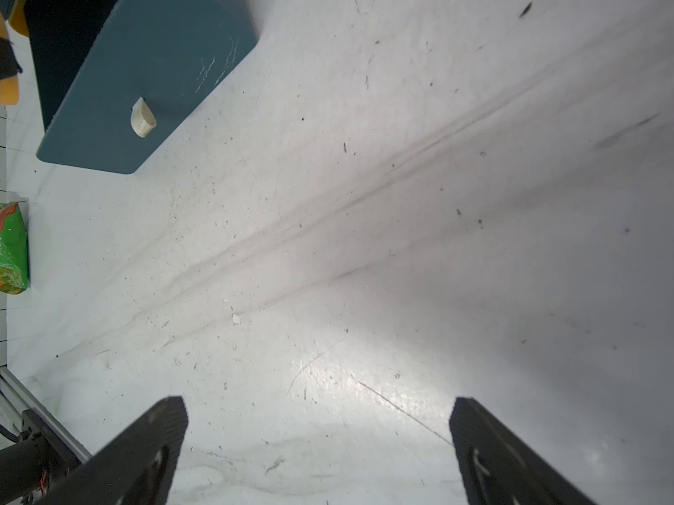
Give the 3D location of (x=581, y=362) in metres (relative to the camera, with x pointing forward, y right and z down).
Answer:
(0.108, 0.088, 0.037)

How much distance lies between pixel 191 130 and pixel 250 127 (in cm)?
6.7

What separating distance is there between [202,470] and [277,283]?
159mm

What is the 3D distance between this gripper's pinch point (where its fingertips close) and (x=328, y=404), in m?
0.070

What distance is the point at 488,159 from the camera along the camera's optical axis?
122 mm

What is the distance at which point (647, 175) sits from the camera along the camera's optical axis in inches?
3.95

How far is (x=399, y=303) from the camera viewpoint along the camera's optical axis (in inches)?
5.49

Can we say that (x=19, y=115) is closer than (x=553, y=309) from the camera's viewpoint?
No

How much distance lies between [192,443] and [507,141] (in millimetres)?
279

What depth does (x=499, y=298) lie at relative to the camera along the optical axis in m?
0.120

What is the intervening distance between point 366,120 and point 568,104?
0.080 meters

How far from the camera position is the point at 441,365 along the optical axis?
0.131m

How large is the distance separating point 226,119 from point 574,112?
19.3cm

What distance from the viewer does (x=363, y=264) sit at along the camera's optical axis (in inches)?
5.83

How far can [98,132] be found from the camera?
0.637 ft

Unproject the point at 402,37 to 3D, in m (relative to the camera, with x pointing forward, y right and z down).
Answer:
(0.138, 0.031, -0.097)

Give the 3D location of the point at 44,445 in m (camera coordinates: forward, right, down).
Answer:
(0.354, -0.394, 0.243)

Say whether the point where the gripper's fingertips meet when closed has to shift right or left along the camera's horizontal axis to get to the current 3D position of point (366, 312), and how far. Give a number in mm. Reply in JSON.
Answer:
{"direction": "right", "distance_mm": 20}

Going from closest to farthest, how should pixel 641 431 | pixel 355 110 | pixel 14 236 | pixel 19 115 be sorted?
pixel 641 431, pixel 355 110, pixel 14 236, pixel 19 115

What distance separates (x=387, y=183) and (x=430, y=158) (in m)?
0.022

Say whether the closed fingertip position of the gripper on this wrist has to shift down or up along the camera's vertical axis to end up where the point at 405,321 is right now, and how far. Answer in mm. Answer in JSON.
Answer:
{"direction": "up", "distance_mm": 20}

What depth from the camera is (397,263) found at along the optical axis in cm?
14.0

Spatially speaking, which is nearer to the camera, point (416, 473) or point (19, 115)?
point (416, 473)

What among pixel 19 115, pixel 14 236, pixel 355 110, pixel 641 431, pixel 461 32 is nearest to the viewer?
pixel 641 431

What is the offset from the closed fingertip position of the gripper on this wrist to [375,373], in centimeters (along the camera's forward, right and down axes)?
(5.1, 2.5, 0.7)

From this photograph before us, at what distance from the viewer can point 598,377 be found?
10.6 cm
